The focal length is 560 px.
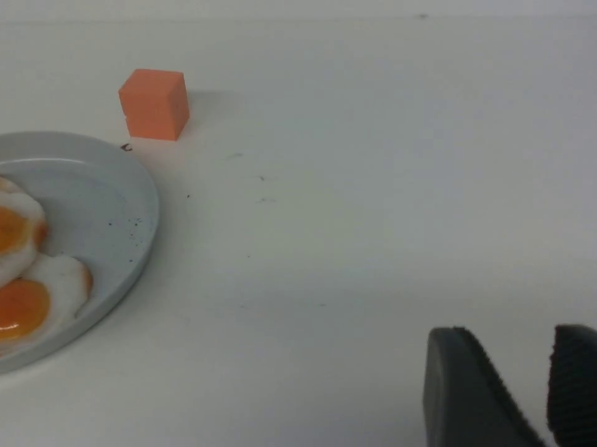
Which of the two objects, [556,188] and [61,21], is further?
[61,21]

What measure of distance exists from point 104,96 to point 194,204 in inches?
6.15

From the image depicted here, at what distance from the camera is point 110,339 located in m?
0.282

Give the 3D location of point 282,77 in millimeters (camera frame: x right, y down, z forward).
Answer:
(-14, -120, 464)

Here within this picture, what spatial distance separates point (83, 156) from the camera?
1.237ft

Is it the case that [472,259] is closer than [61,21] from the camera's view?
Yes

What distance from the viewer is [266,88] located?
1.488 ft

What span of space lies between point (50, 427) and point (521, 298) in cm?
23.7

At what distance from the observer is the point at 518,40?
502mm

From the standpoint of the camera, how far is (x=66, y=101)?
44.4 cm

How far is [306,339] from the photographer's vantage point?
0.280 meters

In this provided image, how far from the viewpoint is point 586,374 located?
0.104 m

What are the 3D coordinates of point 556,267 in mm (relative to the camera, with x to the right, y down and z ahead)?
(141, 24, 312)

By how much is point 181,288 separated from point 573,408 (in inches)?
9.01

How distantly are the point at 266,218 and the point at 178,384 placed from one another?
0.119 meters

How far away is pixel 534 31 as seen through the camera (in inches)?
20.19

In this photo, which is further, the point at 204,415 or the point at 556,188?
the point at 556,188

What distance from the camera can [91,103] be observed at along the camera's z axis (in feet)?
1.444

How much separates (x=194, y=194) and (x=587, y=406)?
0.947 feet

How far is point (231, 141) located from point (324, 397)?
8.26 inches

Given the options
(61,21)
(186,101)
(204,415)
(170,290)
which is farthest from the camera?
(61,21)

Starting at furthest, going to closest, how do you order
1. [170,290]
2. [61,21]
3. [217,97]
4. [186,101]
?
1. [61,21]
2. [217,97]
3. [186,101]
4. [170,290]

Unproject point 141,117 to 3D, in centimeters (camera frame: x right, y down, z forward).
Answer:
(-11.0, -7.5, 39.5)
